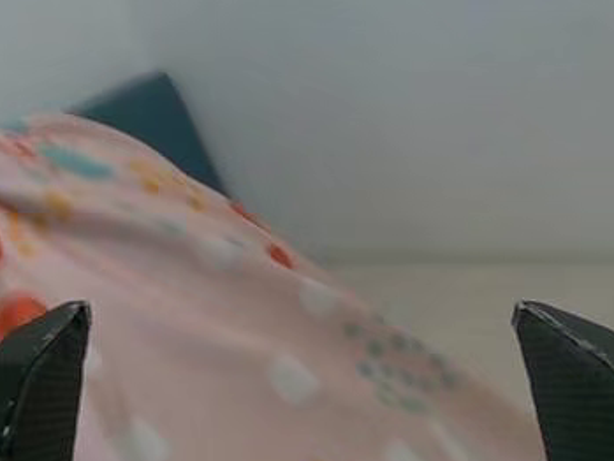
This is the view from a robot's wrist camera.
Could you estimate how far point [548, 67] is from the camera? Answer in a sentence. Seen from the camera, point [548, 67] lies at a depth of 81.9 cm.
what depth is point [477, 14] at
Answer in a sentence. In this image, the depth of point [477, 14] is roughly 82.3 cm.
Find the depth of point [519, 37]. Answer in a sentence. Along the camera's viewing axis, point [519, 37] is 81.7 cm out.
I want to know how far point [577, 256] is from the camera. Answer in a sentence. Seen from the camera, point [577, 256] lies at a depth of 89.9 cm.
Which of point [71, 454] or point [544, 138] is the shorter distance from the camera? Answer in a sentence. For point [71, 454] versus point [544, 138], closer to the camera is point [71, 454].
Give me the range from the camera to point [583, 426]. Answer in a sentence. Point [583, 426] lies at roughly 9.6 cm from the camera.
